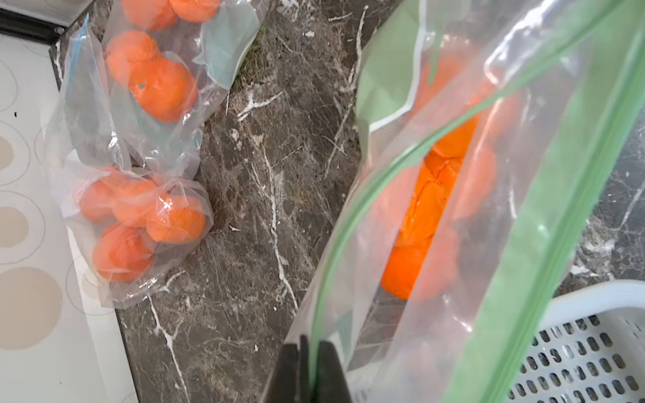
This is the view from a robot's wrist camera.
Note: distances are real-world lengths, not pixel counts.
1. How far is the spot at pixel <49, 70> away from the spot at pixel <224, 88>?
17.2 inches
2. How much is the distance from the spot at pixel <97, 15> to the spot at pixel <322, 90>?
16.5 inches
3. Which lies at a shorter distance from the camera: the spot at pixel <97, 15> or the spot at pixel <49, 70>?
The spot at pixel <97, 15>
4. Estimate the camera's range to the spot at pixel <224, 88>.
17.8 inches
5. What's the as-the-crow-flies distance from the spot at pixel <24, 43> to the spot at pixel <303, 27>?
22.2 inches
6. Quick one: depth of the spot at pixel <303, 27>?
15.7 inches
7. Estimate the distance from the camera to the spot at pixel <24, 43>.
24.2 inches
8. Which of the spot at pixel <322, 90> and the spot at pixel <100, 214> is at the front, depth-wise?
The spot at pixel <322, 90>
